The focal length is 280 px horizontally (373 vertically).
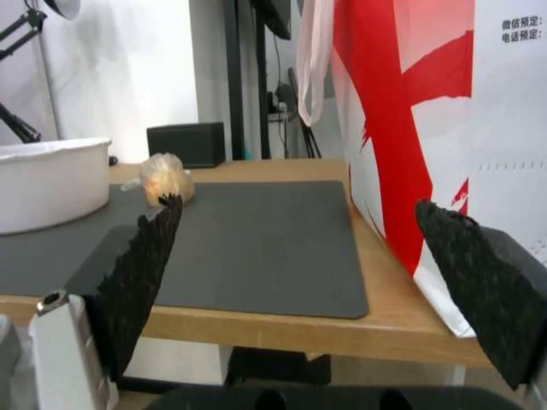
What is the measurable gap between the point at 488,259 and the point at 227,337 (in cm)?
24.0

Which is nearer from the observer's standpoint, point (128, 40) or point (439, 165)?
point (439, 165)

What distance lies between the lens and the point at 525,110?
18.8cm

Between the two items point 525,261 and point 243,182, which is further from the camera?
point 243,182

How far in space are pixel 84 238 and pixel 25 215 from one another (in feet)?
0.368

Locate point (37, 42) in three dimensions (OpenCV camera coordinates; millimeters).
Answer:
(-809, -428, 945)

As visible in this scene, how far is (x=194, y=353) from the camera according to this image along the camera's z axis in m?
1.172

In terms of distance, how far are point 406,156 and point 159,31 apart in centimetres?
91.9

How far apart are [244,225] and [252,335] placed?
183 mm

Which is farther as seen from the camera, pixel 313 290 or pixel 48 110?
pixel 48 110

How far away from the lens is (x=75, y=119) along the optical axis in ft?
3.334

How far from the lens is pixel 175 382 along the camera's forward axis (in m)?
1.214

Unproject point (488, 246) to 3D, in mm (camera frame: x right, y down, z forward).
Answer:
(65, 9, 85)

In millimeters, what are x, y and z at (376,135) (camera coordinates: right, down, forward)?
(95, -50, 257)

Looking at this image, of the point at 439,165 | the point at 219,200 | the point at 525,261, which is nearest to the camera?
the point at 525,261

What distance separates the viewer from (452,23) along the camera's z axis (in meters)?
0.189

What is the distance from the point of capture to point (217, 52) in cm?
106.9

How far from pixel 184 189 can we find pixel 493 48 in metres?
0.462

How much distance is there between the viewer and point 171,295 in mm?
295

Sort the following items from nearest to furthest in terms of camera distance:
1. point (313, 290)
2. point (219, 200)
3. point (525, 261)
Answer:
point (525, 261) → point (313, 290) → point (219, 200)

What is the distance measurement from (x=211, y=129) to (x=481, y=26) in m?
0.697

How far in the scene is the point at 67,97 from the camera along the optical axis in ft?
3.288

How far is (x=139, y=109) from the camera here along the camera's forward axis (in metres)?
0.968
